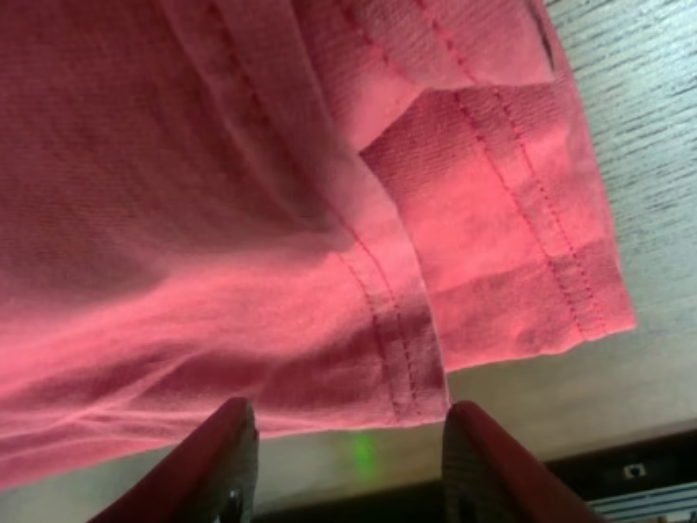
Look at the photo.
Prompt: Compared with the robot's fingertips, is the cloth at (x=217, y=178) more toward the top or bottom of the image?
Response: Top.

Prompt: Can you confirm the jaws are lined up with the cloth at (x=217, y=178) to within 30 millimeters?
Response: Nope.

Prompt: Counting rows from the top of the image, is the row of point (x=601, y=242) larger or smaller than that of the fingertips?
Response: Smaller.

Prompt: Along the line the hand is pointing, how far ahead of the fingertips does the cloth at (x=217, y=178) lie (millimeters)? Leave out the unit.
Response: 19

